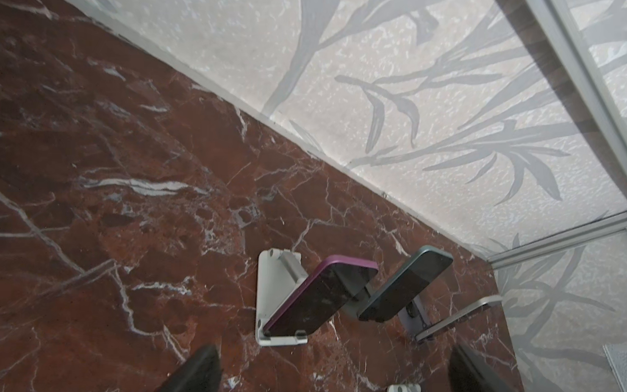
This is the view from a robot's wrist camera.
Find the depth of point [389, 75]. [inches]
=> About 18.1 in from the camera.
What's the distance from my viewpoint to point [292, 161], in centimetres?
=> Around 50.9 cm.
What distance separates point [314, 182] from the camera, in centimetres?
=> About 51.8 cm from the camera.
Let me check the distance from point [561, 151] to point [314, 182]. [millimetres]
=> About 501 mm.
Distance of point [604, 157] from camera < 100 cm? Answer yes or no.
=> Yes.
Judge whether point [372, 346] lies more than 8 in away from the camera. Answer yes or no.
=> Yes.
